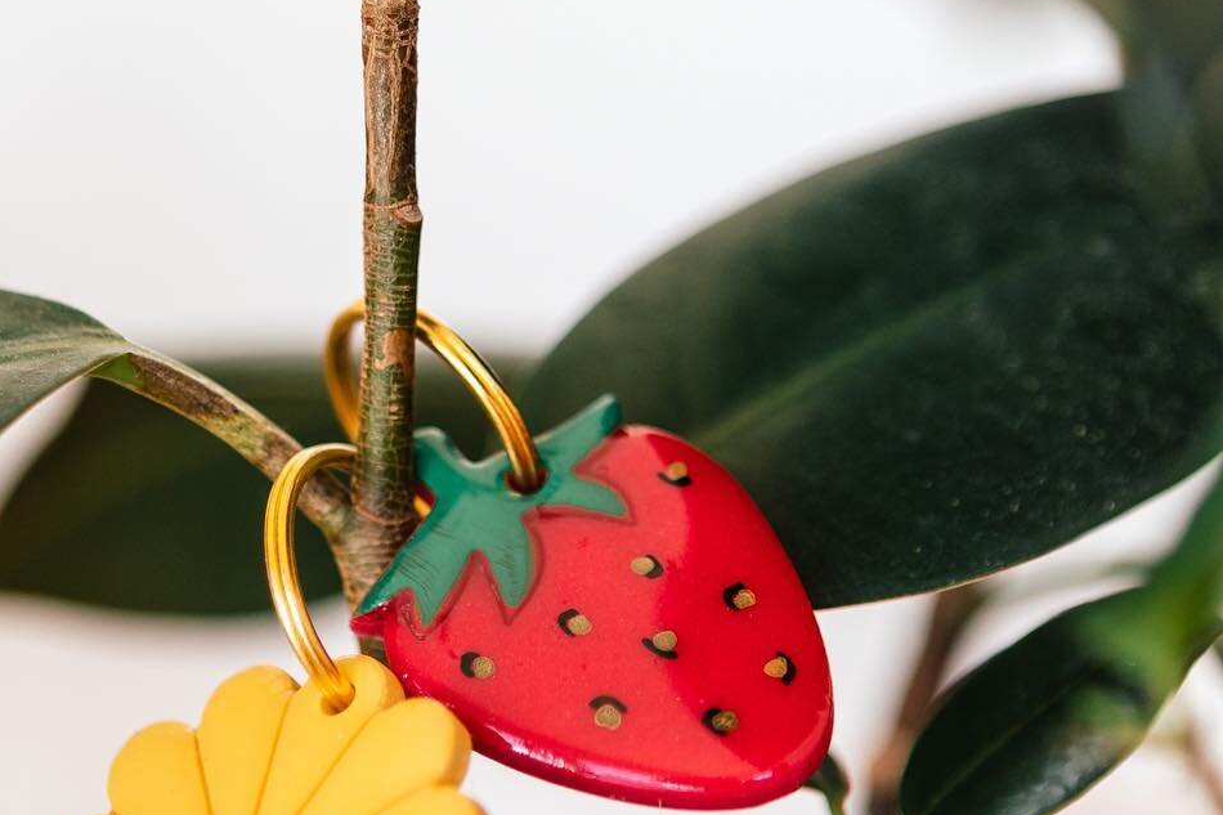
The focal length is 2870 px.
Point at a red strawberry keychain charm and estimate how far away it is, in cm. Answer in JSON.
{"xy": [601, 604], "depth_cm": 20.2}
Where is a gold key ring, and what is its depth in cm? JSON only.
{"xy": [287, 572], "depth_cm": 20.1}
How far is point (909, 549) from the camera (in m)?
0.217
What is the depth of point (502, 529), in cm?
20.2
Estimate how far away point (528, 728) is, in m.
0.196
